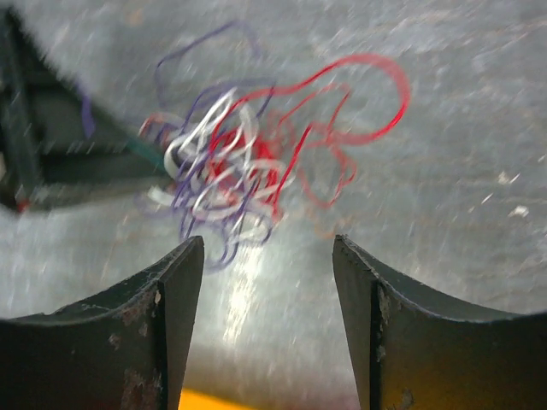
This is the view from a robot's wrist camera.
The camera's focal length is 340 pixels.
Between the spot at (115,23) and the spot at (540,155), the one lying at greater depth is the spot at (115,23).
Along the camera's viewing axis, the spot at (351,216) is 10.1 inches out.
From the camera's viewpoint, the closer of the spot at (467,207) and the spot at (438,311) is the spot at (438,311).
